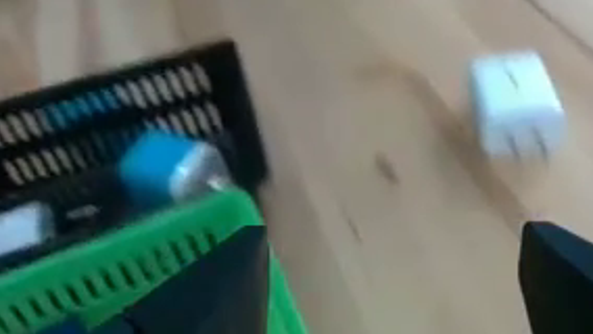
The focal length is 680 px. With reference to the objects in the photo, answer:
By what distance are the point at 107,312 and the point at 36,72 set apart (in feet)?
0.80

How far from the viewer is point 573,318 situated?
0.09 m

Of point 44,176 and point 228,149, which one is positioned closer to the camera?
point 228,149

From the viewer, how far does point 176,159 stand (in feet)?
1.06

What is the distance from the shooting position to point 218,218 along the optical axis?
0.885 ft

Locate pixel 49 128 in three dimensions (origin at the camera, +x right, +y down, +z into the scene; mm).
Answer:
(-125, -20, 357)

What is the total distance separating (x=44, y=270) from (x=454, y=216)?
0.17 m

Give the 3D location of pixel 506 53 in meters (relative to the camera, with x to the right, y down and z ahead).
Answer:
(0.122, -0.066, 0.388)

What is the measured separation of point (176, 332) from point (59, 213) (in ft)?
0.98

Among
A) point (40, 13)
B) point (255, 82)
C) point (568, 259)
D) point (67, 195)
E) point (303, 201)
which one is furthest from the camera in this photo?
point (40, 13)

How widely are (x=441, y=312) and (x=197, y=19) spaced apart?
0.28 metres

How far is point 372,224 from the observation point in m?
0.32

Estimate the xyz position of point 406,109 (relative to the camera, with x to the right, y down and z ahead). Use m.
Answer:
(0.060, -0.032, 0.369)

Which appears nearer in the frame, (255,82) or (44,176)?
(44,176)

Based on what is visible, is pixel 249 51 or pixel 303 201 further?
pixel 249 51

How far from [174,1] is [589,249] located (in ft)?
1.47

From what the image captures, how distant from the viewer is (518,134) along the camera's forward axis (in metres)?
0.33

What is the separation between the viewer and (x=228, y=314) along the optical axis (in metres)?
0.08

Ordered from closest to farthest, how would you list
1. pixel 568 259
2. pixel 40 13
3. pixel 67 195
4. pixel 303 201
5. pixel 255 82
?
pixel 568 259, pixel 303 201, pixel 67 195, pixel 255 82, pixel 40 13

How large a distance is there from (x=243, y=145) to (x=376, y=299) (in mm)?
91

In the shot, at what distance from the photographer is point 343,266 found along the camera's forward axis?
304mm

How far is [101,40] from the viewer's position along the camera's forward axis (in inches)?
18.91

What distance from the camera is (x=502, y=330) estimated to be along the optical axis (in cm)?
26.7
